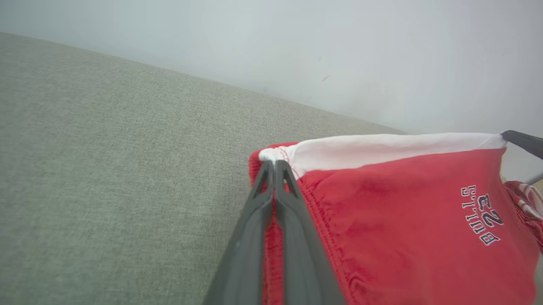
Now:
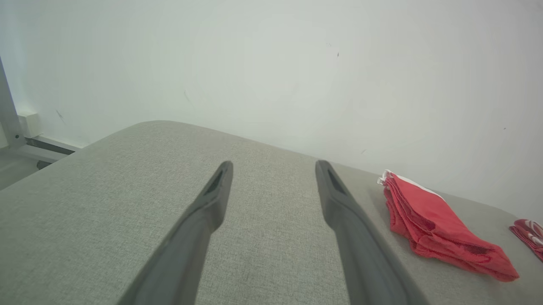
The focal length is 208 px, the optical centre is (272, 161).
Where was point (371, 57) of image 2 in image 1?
out of view
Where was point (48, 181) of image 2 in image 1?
out of view
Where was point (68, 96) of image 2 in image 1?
out of view
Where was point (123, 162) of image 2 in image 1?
out of view
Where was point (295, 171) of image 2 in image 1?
[191, 137]
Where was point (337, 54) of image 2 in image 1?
out of view
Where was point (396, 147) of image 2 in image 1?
[372, 77]
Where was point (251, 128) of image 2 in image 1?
[144, 33]
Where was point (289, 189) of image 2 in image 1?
[157, 196]
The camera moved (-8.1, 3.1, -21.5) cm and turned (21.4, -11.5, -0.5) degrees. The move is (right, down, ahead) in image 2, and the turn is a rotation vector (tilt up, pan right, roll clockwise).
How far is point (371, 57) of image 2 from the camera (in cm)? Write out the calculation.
Match in image 1: out of view, so can't triangulate
Estimated depth ≈ 56.2 cm
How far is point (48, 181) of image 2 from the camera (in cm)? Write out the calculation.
Match in image 1: out of view, so can't triangulate
Estimated depth ≈ 26.9 cm
